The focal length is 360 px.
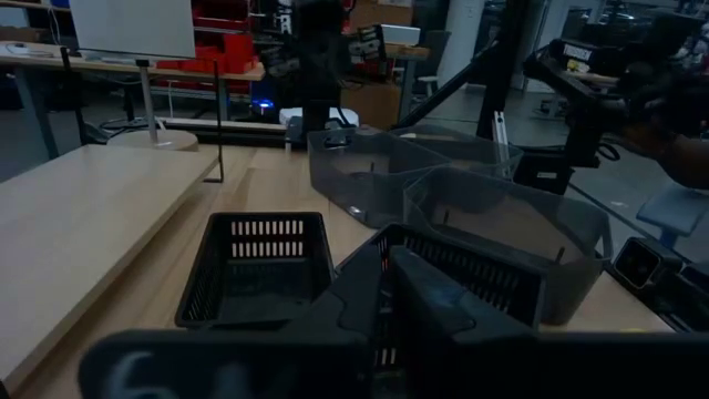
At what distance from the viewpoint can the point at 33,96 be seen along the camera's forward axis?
2721mm

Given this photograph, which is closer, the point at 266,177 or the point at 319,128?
the point at 266,177

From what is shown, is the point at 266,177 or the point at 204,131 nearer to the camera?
the point at 266,177

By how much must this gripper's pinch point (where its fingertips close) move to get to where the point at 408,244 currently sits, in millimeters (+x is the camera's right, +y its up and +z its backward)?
(41, -22, -250)

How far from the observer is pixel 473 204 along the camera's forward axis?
44.9 centimetres

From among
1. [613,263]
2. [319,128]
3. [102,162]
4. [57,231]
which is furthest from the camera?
[319,128]

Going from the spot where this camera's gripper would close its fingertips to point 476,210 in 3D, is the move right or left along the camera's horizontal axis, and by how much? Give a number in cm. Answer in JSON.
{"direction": "right", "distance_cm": 13.9}

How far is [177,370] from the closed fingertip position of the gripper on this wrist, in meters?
0.080

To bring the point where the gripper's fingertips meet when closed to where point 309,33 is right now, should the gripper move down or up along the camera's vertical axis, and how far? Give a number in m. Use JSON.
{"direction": "up", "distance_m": 0.271}

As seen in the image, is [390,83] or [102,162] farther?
[390,83]

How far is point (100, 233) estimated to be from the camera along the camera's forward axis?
352 millimetres

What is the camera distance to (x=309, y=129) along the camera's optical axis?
712mm

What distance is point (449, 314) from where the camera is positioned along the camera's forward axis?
0.065m

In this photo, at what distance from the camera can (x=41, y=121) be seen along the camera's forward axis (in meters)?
2.782

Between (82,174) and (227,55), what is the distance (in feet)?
6.559

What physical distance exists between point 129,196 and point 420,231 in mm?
341

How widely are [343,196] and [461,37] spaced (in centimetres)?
387.0

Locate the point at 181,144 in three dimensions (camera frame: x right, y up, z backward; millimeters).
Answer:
(-316, 104, -639)

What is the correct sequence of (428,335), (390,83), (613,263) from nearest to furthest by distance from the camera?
(428,335) → (613,263) → (390,83)

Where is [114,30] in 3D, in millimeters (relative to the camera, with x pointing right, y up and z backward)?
(-342, 243, -500)

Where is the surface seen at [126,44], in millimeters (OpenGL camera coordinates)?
(-332, 227, -510)

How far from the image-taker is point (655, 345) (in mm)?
35

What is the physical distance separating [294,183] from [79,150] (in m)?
0.325

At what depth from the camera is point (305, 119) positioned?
706 mm

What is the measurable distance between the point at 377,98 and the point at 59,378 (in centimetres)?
255.3

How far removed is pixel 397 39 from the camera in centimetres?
222.2

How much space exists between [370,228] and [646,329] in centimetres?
30.6
